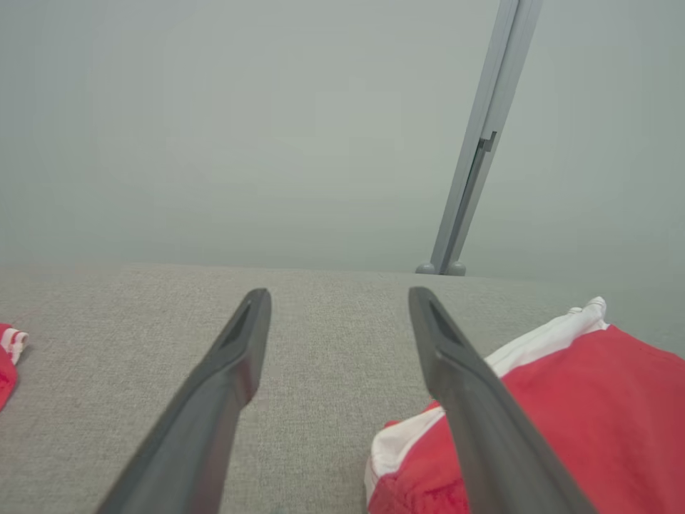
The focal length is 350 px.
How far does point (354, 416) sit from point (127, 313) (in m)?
0.203

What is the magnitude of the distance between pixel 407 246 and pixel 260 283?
0.414 m

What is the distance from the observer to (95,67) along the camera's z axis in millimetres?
511

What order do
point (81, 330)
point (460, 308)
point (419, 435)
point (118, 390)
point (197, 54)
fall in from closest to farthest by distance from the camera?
point (419, 435)
point (118, 390)
point (81, 330)
point (460, 308)
point (197, 54)

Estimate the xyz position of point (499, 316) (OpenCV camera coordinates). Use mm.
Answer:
(154, 58, 334)

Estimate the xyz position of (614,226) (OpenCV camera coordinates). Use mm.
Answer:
(588, -66, 735)

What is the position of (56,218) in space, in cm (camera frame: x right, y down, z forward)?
(-49.3, -6.6, 60.4)

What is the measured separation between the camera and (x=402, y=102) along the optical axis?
0.581 meters

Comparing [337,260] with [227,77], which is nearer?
[227,77]

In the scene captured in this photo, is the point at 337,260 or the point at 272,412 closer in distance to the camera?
the point at 272,412

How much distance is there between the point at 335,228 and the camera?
669mm

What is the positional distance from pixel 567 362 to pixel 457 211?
0.493 meters

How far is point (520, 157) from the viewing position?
653 millimetres

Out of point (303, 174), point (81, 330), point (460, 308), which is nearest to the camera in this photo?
point (81, 330)

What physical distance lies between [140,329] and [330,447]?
17.4 centimetres

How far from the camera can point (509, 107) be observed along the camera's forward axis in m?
0.610

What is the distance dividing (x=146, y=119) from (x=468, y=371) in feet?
2.060

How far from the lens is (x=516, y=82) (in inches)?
23.27

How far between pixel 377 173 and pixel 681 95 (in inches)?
22.96

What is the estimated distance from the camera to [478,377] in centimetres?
7.1

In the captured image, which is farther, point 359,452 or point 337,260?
point 337,260

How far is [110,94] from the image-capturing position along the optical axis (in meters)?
0.530

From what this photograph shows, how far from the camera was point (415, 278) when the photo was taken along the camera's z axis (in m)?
0.408
